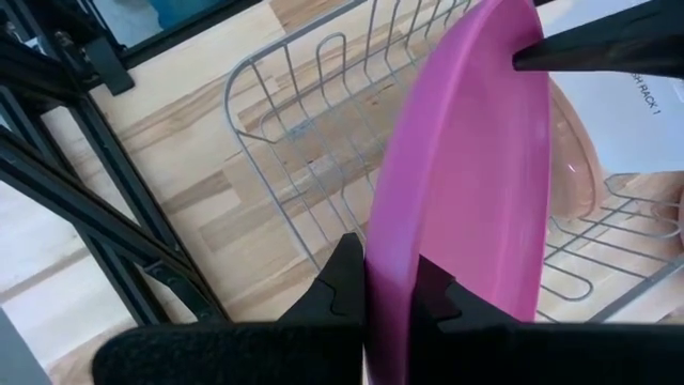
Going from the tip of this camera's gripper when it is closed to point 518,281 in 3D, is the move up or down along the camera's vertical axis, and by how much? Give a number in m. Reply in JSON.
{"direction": "down", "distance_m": 0.032}

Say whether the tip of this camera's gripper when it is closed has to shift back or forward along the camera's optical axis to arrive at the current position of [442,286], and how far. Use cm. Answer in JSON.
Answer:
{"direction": "back", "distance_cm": 3.7}

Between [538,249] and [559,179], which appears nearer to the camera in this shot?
[538,249]

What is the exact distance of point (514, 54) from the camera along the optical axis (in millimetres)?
158

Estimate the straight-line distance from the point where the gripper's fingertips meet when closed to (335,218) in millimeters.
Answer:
283

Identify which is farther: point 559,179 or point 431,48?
point 431,48

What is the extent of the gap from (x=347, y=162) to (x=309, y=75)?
106mm

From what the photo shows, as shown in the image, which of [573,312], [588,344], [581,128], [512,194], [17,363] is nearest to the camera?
[588,344]

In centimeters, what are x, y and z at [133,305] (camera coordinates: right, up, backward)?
(-21.6, -11.1, -34.4)

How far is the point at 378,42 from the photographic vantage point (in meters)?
0.40

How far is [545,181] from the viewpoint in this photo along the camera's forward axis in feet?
0.68

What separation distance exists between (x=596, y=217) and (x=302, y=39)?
16.48 inches

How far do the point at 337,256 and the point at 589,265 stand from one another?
1.521 feet

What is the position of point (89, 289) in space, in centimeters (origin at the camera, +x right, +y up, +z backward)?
(-26.9, -9.8, -35.5)

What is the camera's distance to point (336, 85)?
15.43 inches

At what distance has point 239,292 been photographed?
377 mm

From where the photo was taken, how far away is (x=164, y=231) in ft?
1.15

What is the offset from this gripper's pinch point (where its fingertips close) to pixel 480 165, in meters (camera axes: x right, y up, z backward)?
(0.055, 0.033, -0.061)

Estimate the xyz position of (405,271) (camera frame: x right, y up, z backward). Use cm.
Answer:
(1.2, -1.6, -7.1)

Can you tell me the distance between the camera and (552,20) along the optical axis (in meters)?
0.42

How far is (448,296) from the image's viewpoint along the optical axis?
0.07 m

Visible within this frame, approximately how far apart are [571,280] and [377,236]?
450 millimetres

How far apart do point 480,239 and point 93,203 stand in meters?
0.27

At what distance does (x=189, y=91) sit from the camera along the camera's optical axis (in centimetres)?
37.1

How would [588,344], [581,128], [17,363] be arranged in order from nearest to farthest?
[588,344] < [581,128] < [17,363]

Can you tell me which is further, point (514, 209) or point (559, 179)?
point (559, 179)

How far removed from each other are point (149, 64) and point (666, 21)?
1.365 ft
